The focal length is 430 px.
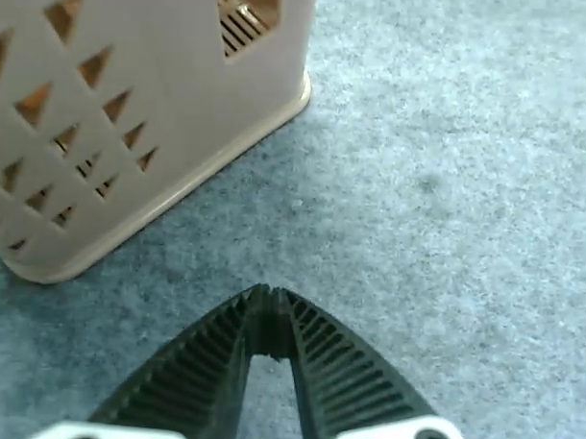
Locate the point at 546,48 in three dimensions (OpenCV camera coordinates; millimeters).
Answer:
(127, -86, 216)

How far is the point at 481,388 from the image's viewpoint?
0.15 meters

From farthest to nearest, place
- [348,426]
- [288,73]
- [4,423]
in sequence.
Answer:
1. [288,73]
2. [4,423]
3. [348,426]

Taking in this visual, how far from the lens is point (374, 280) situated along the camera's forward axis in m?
0.17

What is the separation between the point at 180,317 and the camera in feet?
0.52

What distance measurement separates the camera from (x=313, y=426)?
8.3 centimetres

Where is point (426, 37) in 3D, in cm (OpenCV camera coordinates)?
(6.5, -8.9, 21.2)

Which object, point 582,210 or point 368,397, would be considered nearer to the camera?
point 368,397

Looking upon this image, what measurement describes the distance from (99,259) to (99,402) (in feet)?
0.16

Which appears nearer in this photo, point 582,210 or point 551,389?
point 551,389

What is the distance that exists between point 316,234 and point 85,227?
85 mm

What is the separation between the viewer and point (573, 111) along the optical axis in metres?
0.20

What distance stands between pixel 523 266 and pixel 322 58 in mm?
127

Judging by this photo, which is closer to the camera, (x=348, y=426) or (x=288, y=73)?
(x=348, y=426)

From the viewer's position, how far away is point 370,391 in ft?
0.29

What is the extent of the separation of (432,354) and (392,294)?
26mm

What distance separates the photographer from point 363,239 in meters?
0.17

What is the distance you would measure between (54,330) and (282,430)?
0.09 metres

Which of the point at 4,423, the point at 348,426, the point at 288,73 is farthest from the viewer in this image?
the point at 288,73

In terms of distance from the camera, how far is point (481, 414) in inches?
6.00

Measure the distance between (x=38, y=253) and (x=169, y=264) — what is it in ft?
0.14

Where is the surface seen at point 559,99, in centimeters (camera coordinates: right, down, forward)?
(12.7, -5.7, 20.5)

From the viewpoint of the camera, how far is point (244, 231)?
0.17 metres
